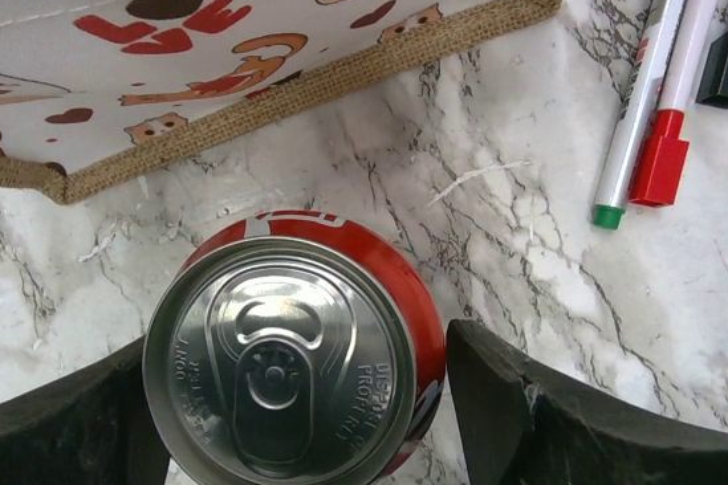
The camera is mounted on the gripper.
forward fingertip travel left to the bag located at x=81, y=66: 2.9 centimetres.
distance, fingertips to the red Coca-Cola can: 5.0 centimetres.
side shift to align with the bag: Left by 5.2 centimetres.
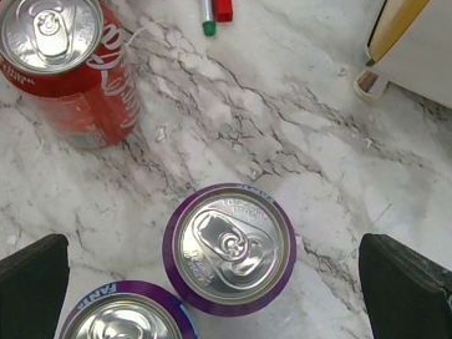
forward fingertip travel left to the purple can located at x=229, y=249: 3.9 centimetres.
distance, fingertips to the red cola can located at x=61, y=46: 14.8 centimetres.
side shift to align with the purple can located at x=229, y=249: Right by 0.4 centimetres.
